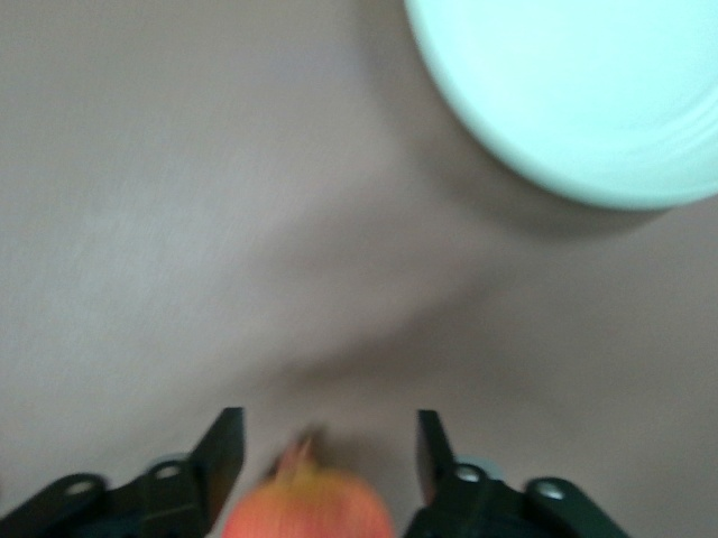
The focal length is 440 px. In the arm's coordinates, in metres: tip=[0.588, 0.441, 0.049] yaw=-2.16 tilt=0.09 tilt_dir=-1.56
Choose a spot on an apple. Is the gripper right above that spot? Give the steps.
Apple: pixel (306, 507)
Where the gripper would land: (331, 382)
Gap right in the image ≈ -0.010 m
Gap up in the image ≈ -0.022 m
Image right, in the arm's axes = (cos(yaw), sin(yaw)) = (cos(-2.16), sin(-2.16)) = (-0.556, -0.831)
Image up, in the arm's axes = (-sin(yaw), cos(yaw)) = (0.831, -0.556)
Move = gap right × image right + gap up × image up = -0.010 × (-0.556, -0.831) + (-0.022) × (0.831, -0.556) = (-0.013, 0.021) m
Target = tip + move = (0.588, 0.441) + (-0.013, 0.021) = (0.575, 0.462) m
Distance to move = √((-0.013)² + 0.021²) = 0.025 m
Lined up (within 0.02 m)? 0.025 ≥ 0.02, so no
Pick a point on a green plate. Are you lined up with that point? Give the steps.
Green plate: pixel (583, 101)
Where the gripper would land: (331, 382)
Gap right in the image ≈ 0.126 m
Gap up in the image ≈ 0.137 m
Image right, in the arm's axes = (cos(yaw), sin(yaw)) = (cos(-2.16), sin(-2.16)) = (-0.556, -0.831)
Image up, in the arm's axes = (-sin(yaw), cos(yaw)) = (0.831, -0.556)
Move = gap right × image right + gap up × image up = 0.126 × (-0.556, -0.831) + 0.137 × (0.831, -0.556) = (0.044, -0.181) m
Target = tip + move = (0.588, 0.441) + (0.044, -0.181) = (0.632, 0.260) m
Distance to move = √(0.044² + (-0.181)²) = 0.186 m
Lined up (within 0.02 m)? 0.186 ≥ 0.02, so no
